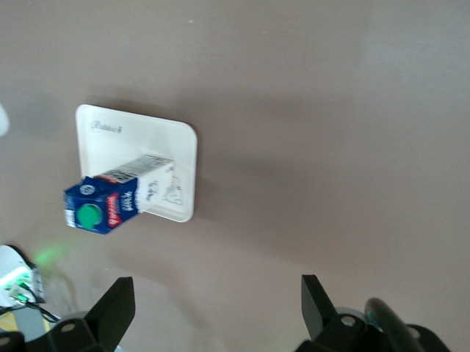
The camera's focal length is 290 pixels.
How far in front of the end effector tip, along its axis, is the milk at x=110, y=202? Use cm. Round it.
29 centimeters
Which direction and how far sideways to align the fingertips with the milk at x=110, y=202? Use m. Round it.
0.19 meters left
